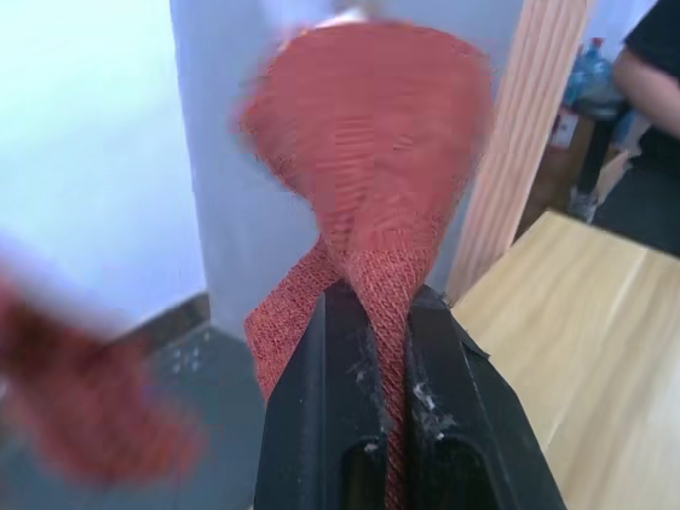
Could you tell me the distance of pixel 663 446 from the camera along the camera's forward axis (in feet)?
0.920

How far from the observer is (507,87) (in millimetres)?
383

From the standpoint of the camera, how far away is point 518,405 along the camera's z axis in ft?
0.213

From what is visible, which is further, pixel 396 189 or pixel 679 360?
pixel 679 360

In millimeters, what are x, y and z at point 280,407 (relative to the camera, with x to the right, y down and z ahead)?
(-8, 21, 64)

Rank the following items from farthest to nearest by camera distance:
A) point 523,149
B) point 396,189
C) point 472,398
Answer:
point 523,149 > point 396,189 > point 472,398

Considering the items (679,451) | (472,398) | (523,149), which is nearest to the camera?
(472,398)

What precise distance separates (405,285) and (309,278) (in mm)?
40

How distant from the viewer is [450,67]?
11.1cm

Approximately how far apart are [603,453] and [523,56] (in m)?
0.285

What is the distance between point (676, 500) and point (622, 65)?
2.878 ft

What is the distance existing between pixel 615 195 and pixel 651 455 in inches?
30.72

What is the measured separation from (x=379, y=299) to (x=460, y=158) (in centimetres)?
4.3

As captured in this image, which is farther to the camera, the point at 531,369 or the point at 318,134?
the point at 531,369

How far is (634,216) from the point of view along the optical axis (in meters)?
0.911

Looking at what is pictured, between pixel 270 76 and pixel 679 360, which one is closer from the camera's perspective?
pixel 270 76

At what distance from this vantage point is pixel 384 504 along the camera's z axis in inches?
2.28

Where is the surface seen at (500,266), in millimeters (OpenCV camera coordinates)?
(135, 9, 403)

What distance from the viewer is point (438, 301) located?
0.077 metres

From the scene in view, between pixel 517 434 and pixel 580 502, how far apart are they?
240mm

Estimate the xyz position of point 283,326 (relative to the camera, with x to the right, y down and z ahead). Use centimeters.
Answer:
(-1.3, 1.7, 11.2)

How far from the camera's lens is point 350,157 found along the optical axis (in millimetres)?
97

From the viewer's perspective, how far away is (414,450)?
2.51 inches
